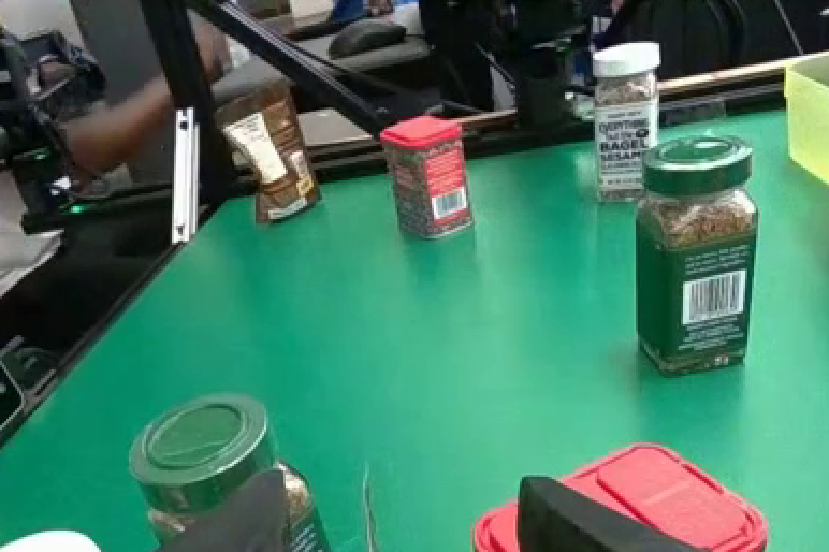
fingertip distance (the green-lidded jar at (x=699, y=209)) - 26.1 centimetres.
